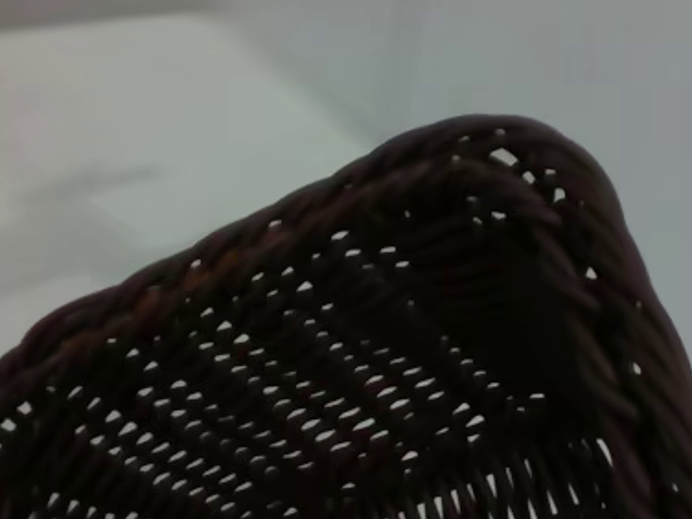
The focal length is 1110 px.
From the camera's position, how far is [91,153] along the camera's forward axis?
0.685 metres

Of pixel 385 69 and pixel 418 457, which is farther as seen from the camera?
pixel 385 69

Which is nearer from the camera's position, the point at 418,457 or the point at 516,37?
the point at 418,457

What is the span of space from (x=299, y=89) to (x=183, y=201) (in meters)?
0.168

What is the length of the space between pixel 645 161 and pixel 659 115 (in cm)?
2.7

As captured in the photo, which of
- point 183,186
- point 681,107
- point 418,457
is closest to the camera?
point 418,457

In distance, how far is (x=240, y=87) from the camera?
2.558 feet

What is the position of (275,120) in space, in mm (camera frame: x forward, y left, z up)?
(753, 47, 92)

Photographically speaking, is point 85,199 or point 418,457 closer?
point 418,457

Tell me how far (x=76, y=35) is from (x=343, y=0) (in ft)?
0.618

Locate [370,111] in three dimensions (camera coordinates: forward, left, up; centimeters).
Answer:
(75.9, -1.7, 10.0)

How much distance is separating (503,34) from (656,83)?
11.2 cm

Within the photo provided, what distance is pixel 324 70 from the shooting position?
31.04 inches

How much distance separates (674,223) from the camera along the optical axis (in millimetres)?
566

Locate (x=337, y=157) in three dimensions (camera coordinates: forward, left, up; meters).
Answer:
(0.731, 0.005, 0.067)

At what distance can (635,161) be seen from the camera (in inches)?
22.70

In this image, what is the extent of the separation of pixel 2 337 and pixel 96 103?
0.226 meters

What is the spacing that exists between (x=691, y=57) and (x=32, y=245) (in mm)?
350

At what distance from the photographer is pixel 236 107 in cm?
75.8

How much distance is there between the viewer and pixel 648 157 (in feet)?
1.866

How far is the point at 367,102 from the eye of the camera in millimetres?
758

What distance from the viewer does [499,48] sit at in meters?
0.640

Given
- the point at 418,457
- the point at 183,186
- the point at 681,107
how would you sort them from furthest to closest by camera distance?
the point at 183,186
the point at 681,107
the point at 418,457
